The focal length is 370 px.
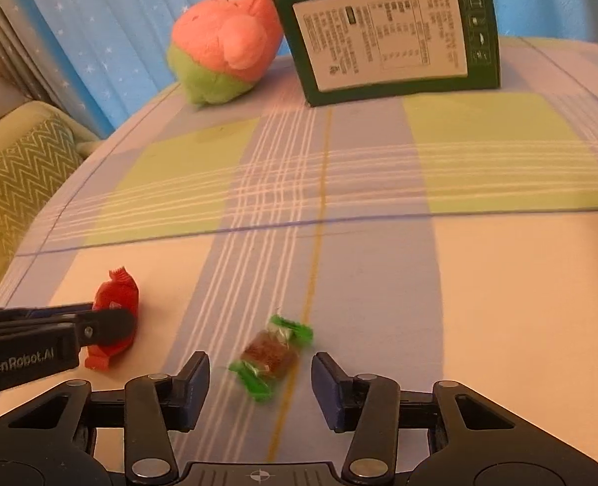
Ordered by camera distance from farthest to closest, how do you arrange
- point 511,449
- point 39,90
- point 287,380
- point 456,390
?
point 39,90 → point 287,380 → point 456,390 → point 511,449

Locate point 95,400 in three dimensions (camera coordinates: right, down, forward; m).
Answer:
(-0.051, 0.040, 0.078)

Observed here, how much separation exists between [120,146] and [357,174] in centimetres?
35.4

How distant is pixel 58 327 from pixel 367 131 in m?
0.272

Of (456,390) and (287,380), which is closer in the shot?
(456,390)

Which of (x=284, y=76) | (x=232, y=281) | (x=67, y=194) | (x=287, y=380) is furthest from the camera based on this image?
(x=284, y=76)

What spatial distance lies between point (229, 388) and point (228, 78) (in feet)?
1.183

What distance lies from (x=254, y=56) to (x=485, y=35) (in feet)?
0.790

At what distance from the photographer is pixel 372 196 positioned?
248 millimetres

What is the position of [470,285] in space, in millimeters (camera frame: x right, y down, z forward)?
(91, 21, 181)

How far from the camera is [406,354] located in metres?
0.165

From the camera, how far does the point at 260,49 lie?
370mm

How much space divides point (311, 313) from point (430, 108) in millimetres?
232

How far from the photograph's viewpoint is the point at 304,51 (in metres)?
0.331

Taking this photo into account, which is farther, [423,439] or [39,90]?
[39,90]

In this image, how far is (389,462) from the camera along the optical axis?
58mm

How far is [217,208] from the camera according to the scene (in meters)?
0.285

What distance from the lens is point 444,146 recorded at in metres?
0.268

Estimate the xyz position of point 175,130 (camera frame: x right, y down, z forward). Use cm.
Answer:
(-15.1, -14.2, 43.4)

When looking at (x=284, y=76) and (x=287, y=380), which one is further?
(x=284, y=76)

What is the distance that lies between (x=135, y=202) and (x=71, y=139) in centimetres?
101.5

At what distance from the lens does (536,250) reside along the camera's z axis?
18.3 cm

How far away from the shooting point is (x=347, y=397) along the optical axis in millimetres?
98
